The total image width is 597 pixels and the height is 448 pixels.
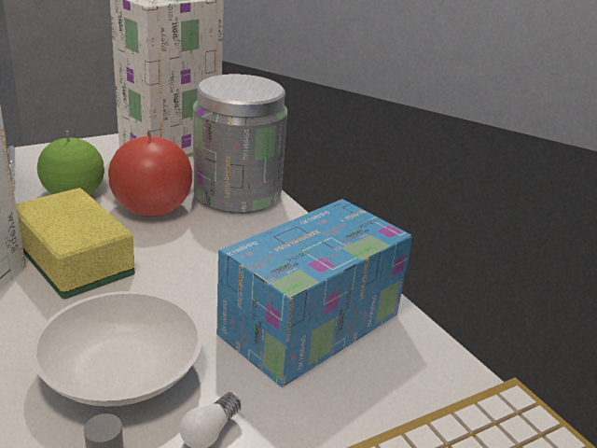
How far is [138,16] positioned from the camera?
619 millimetres

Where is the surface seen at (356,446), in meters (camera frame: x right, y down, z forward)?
(0.033, 0.127, 0.371)

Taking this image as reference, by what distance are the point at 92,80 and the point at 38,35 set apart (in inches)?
7.60

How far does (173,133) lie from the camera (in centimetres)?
69.0

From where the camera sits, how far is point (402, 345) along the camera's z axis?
47.2cm

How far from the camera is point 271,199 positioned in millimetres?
624

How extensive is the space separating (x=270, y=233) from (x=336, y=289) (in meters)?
0.064

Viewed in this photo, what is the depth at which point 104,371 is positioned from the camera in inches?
16.55

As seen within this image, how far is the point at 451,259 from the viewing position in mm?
1946

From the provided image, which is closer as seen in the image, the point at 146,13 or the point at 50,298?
the point at 50,298

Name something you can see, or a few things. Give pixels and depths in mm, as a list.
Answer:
- sponge [75, 242]: 485 mm
- box [310, 287]: 400 mm
- jar [239, 143]: 577 mm
- bowl [117, 347]: 440 mm

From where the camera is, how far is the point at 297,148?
2.571 meters

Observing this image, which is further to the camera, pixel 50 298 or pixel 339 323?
pixel 50 298

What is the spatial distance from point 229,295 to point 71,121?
1.632 meters

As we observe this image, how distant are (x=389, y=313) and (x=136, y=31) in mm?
367

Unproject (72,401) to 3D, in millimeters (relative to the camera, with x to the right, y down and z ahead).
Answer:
(-140, 110, 401)

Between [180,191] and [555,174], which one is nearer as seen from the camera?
[180,191]

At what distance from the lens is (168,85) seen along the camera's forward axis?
66.0cm
